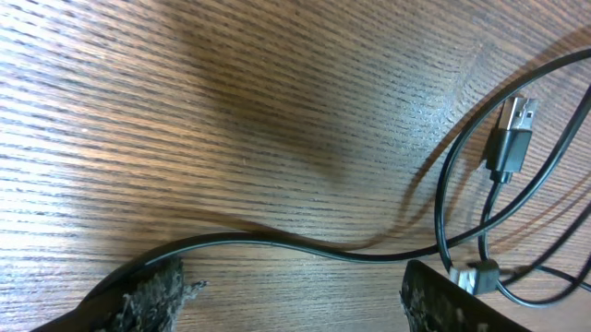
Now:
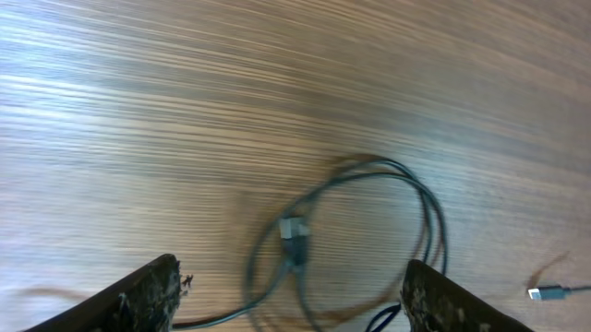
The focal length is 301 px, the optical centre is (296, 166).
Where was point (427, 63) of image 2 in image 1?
out of view
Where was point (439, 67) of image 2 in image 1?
out of view
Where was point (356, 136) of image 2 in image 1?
out of view
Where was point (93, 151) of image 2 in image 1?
out of view
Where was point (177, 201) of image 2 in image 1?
[412, 36]
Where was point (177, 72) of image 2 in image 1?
out of view
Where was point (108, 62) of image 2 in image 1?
out of view
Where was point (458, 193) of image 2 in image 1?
out of view
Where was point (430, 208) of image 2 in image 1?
out of view
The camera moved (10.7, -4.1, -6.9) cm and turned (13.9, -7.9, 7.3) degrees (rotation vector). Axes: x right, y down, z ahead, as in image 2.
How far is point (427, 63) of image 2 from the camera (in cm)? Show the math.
In image 1: out of view, so can't triangulate
Depth by eye ≈ 18.3 cm
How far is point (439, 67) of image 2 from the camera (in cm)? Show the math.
In image 1: out of view, so can't triangulate
Depth by eye ≈ 18.6 cm
